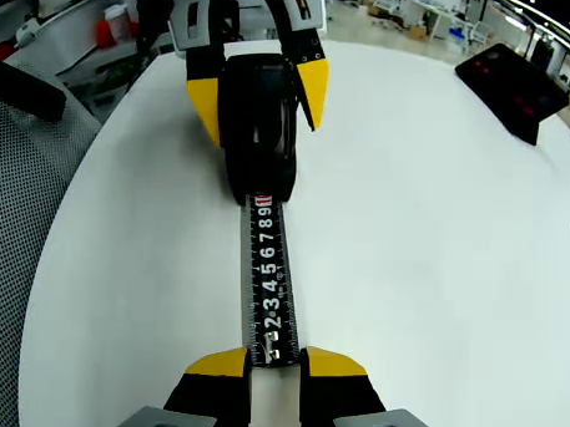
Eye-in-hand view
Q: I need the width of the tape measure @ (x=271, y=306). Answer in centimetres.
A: 2.1
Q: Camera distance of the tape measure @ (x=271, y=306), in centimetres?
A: 13.1
